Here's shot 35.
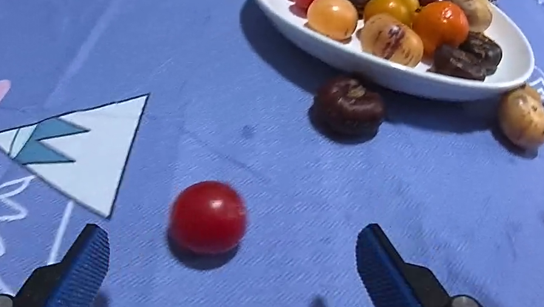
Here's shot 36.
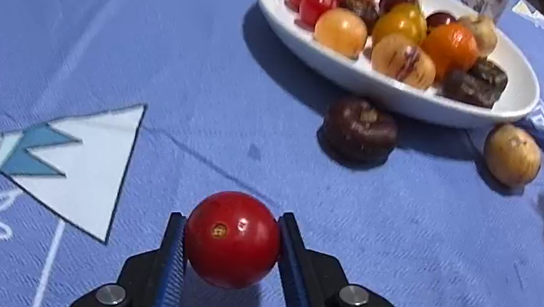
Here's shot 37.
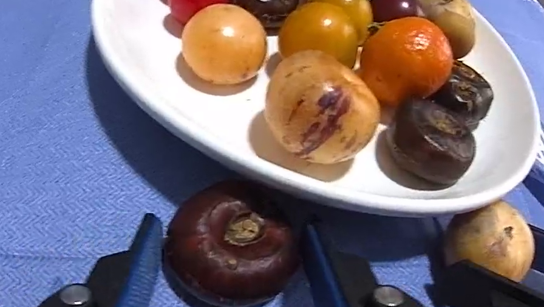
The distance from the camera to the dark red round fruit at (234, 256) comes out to 11 centimetres.
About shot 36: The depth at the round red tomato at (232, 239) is 11 centimetres.
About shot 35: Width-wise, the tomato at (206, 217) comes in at 3 centimetres.
